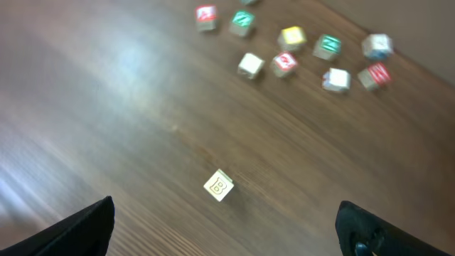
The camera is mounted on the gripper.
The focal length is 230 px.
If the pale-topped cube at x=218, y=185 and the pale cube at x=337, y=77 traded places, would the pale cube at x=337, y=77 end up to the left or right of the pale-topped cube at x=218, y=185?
Left.

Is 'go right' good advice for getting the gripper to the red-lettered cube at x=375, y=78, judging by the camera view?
Yes.

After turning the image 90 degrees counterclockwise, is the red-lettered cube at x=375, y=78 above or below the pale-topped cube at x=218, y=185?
Above.

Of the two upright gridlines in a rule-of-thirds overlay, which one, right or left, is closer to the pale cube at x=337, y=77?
Right.

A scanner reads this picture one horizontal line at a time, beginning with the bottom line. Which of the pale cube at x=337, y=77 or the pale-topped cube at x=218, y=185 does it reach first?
The pale-topped cube.

